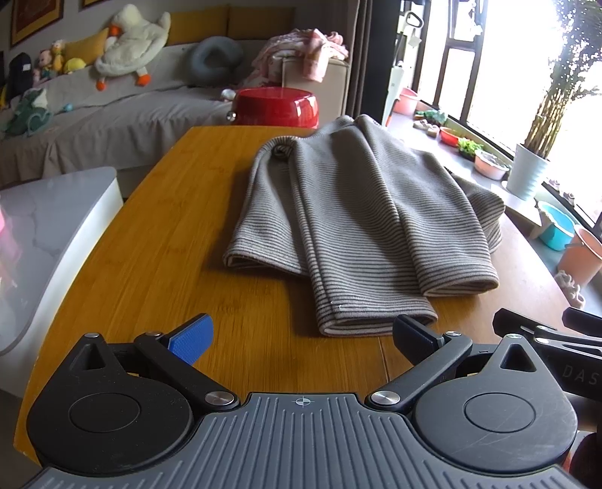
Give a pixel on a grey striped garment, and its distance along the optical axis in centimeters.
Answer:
[358,225], 27.6 centimeters

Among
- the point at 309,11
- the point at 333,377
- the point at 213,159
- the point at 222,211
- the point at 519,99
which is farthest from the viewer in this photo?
the point at 519,99

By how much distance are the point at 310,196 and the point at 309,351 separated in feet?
0.553

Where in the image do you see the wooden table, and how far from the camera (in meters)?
(150, 263), 0.232 meters

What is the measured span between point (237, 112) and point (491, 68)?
9.567ft

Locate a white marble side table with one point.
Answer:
(49, 233)

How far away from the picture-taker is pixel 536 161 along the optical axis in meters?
1.338

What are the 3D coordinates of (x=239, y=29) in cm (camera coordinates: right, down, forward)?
(-37.2, -133.3, 129.9)

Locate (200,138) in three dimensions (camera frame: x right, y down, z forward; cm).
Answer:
(-18.7, -20.7, 47.5)

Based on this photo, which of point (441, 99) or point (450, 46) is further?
point (441, 99)

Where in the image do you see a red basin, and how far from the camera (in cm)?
(276,107), 67.5 cm

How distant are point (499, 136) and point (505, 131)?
0.340 feet

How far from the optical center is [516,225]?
1127 mm

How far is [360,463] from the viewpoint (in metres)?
0.040

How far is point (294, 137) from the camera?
0.368 m

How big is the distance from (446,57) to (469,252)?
3.865 meters

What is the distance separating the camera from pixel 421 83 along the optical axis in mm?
3389

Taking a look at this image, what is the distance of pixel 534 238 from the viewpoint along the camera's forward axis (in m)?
1.331

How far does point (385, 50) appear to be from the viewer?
1244 millimetres

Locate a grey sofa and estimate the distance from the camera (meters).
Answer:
(94, 120), 0.947 meters

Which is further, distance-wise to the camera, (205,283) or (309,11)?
(309,11)

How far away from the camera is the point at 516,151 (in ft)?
4.897
